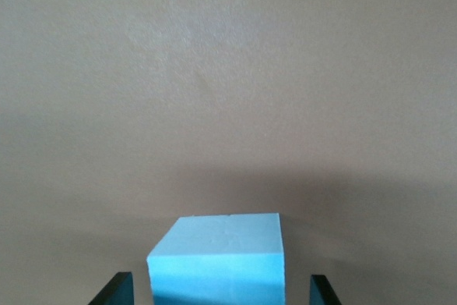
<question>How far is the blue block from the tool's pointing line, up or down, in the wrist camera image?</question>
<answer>Up: 23 millimeters.</answer>
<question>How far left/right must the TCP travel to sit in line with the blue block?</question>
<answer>Left: 1 millimeter.</answer>
